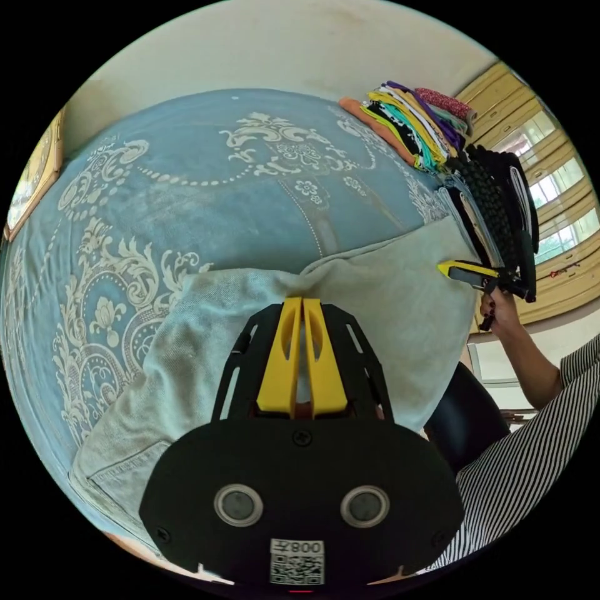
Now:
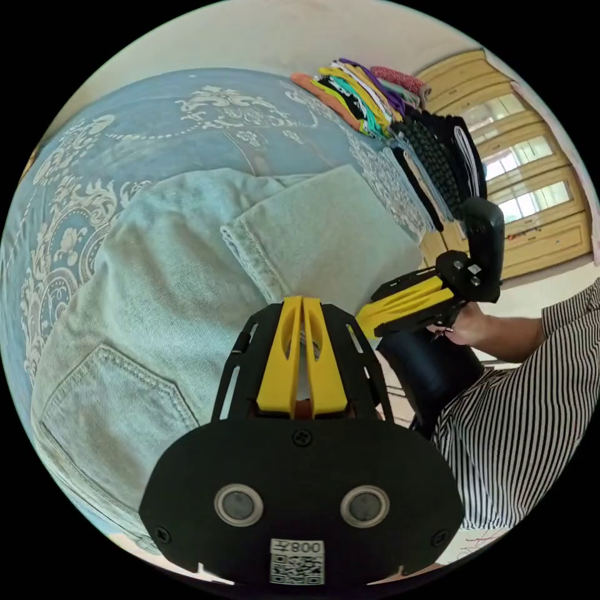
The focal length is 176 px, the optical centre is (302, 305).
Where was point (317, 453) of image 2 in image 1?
on the gripper
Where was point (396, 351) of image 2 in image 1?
[434, 422]
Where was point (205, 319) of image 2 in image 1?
hidden
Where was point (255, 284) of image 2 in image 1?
hidden
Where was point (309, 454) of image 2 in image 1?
on the gripper
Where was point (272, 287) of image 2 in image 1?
hidden
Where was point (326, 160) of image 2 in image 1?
[390, 215]
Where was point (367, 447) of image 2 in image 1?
on the gripper
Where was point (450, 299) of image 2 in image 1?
moved
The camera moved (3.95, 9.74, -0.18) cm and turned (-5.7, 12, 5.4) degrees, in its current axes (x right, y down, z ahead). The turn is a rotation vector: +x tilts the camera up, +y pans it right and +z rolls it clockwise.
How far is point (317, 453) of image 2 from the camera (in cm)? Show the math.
Same point in image 1: it moves with the camera, so can't triangulate
Estimated depth ≈ 4.3 cm
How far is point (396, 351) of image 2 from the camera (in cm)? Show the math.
Same point in image 1: (434, 422)
Lens distortion: too large to triangulate
Estimated depth ≈ 33.9 cm
